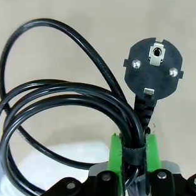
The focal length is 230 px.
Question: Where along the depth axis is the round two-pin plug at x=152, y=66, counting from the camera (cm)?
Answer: 12.6

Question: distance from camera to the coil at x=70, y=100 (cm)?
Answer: 14.2

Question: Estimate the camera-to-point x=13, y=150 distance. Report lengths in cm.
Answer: 47.6

